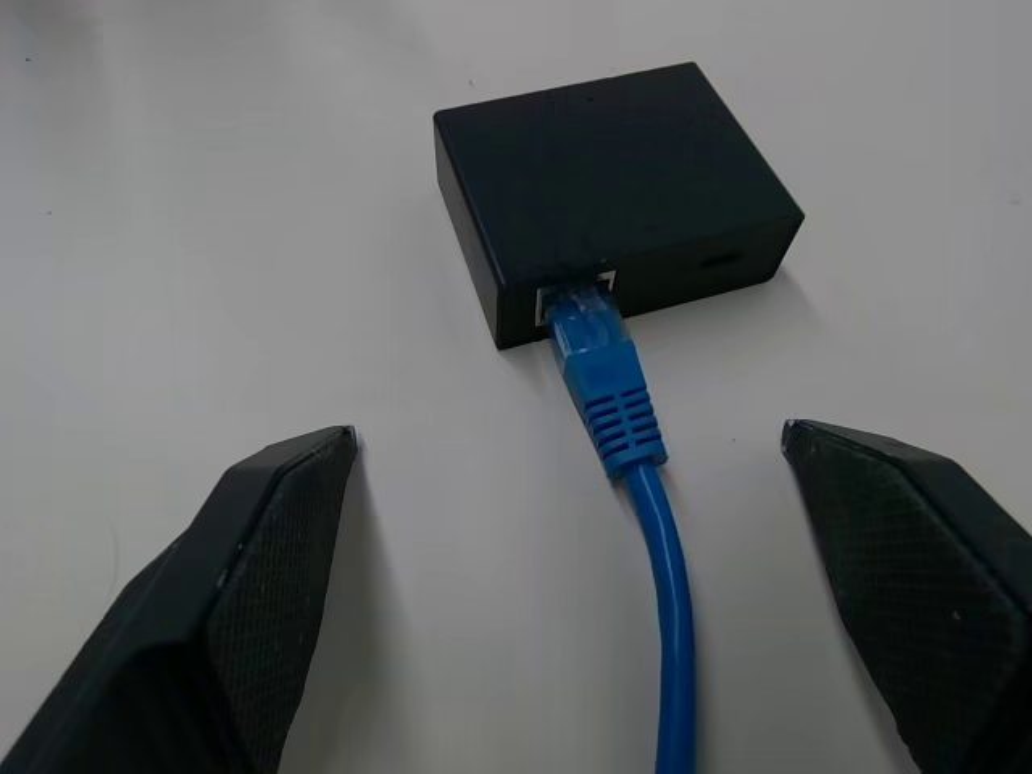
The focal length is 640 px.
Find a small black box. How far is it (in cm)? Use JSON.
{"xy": [629, 184], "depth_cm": 10.9}
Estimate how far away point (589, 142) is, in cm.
11.3
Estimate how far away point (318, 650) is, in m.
0.090
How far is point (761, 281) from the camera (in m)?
0.122
